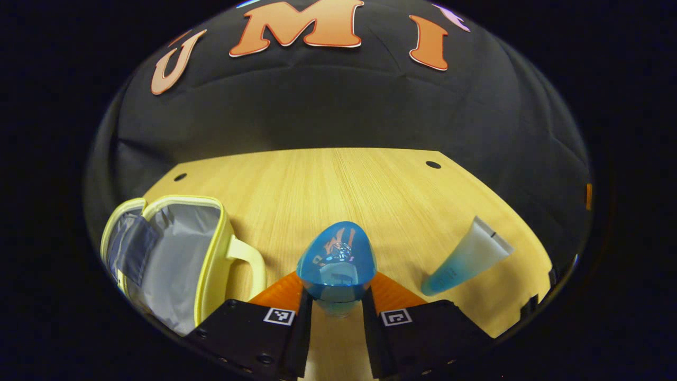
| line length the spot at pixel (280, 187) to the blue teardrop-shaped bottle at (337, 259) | 11.7 inches |
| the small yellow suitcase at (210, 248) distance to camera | 5.6 inches |
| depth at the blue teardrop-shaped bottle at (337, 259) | 3.6 inches |
